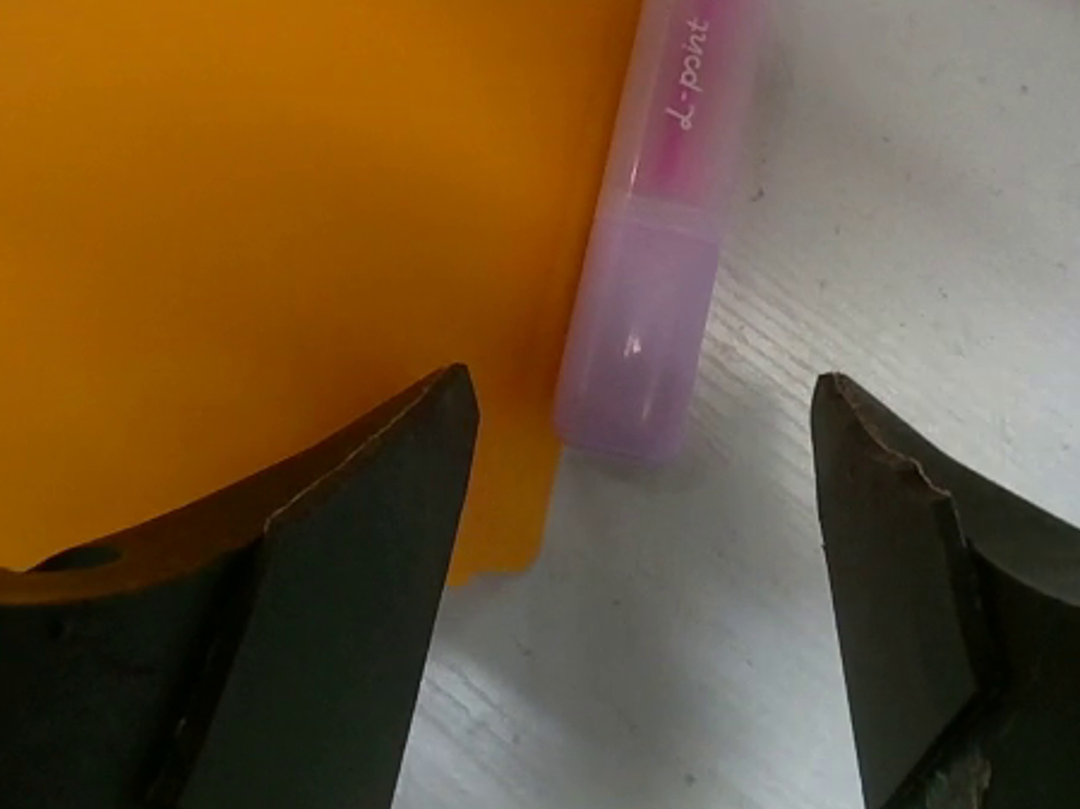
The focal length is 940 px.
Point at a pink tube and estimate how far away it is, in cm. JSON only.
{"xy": [675, 159], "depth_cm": 16.6}
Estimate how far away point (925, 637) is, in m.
0.086
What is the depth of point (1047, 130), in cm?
18.7
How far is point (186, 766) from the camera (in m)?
0.065
